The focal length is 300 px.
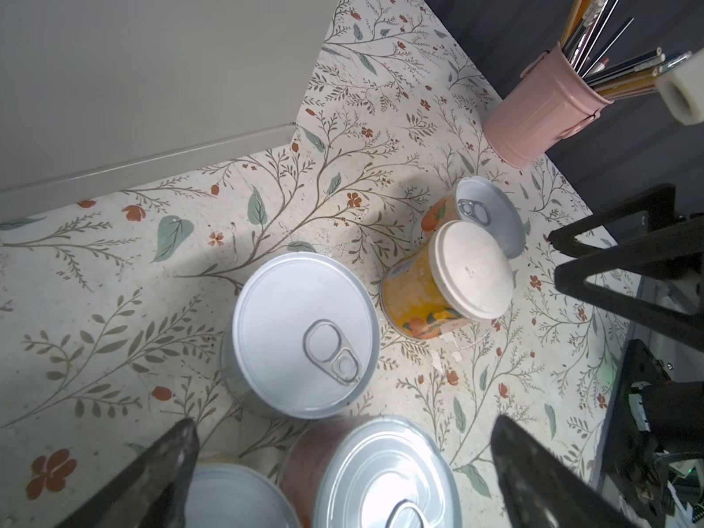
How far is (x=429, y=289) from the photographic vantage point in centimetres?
19.3

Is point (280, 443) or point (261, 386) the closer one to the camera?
point (261, 386)

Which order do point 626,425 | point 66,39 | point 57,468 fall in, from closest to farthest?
point 66,39
point 57,468
point 626,425

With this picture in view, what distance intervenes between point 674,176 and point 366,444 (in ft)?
2.03

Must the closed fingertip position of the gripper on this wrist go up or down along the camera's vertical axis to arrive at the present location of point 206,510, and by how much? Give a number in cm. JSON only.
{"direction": "down", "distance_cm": 3.0}

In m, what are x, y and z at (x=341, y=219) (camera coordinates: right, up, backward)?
(-0.009, 0.036, -0.258)

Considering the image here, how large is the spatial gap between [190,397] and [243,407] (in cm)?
2.9

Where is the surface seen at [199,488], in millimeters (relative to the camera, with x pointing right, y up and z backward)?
(-54, -74, -103)

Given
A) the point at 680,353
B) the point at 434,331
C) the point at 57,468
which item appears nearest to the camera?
the point at 57,468

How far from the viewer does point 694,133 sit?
433 mm

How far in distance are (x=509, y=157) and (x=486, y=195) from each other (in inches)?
8.40

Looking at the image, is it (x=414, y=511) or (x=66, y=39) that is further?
(x=414, y=511)

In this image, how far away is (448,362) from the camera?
0.826ft

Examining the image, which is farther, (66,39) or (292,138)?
(292,138)

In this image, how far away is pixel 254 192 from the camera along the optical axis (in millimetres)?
229

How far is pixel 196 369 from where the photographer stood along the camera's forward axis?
16.8cm

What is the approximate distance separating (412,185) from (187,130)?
0.710ft

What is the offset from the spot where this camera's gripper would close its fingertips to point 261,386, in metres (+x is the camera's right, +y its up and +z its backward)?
(-0.035, 0.002, -0.031)

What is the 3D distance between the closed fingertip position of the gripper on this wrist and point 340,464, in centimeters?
4.3

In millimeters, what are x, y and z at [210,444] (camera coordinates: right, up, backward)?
(-77, -91, -158)

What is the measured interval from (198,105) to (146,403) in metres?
0.16

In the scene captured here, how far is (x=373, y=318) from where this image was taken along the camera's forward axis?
16.4cm

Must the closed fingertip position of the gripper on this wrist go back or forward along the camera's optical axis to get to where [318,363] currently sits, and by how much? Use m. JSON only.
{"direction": "forward", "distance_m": 0.046}

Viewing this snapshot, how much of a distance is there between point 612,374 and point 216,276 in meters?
0.43

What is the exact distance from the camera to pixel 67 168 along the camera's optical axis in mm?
151

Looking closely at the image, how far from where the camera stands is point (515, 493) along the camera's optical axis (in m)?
0.08

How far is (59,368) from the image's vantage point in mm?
142
